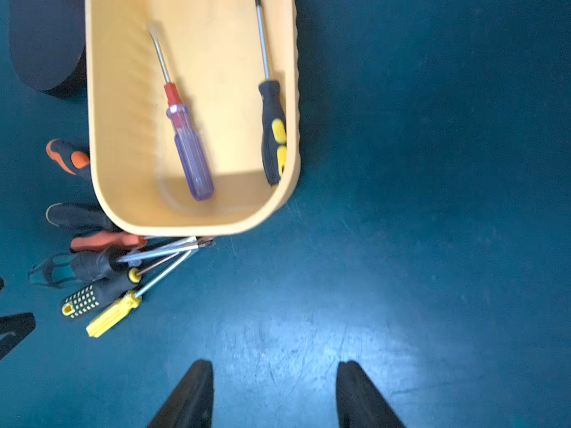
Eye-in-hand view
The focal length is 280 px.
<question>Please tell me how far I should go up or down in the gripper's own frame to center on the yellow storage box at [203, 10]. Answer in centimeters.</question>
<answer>It's 13.8 centimeters up in the gripper's frame.</answer>
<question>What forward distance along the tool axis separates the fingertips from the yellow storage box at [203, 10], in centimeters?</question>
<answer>That'd be 25.6 centimeters.</answer>
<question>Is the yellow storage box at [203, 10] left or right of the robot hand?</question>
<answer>left</answer>
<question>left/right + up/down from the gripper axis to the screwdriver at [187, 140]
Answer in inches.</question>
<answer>Move the gripper 2.7 inches left and 1.5 inches up.</answer>
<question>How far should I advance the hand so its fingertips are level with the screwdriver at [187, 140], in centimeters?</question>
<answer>Approx. 19.1 centimeters.</answer>
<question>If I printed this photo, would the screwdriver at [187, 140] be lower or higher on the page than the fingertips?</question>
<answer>In the photo, the screwdriver at [187, 140] appears higher than the fingertips.</answer>
